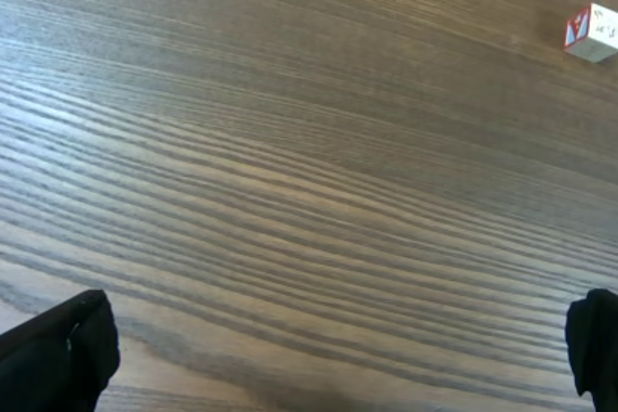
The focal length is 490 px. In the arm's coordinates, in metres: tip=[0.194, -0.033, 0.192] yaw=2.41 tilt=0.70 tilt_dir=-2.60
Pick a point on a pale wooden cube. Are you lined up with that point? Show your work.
Pale wooden cube: pixel (594, 37)
Where the gripper would land if it went straight down: (265, 269)
Offset right in the image ≈ 0.226 m
Offset up in the image ≈ 0.163 m
Image right, in the arm's axes = (cos(yaw), sin(yaw)) = (cos(2.41), sin(2.41)) = (-0.744, 0.668)
Image up, in the arm's axes = (-sin(yaw), cos(yaw)) = (-0.668, -0.744)
Move = offset right × image right + offset up × image up = 0.226 × (-0.744, 0.668) + 0.163 × (-0.668, -0.744) = (-0.277, 0.030) m
Goal = tip + move = (0.194, -0.033) + (-0.277, 0.030) = (-0.083, -0.003) m
Distance to move = √((-0.277)² + 0.030²) = 0.279 m
Lined up (within 0.02 m)? 0.279 ≥ 0.02, so no
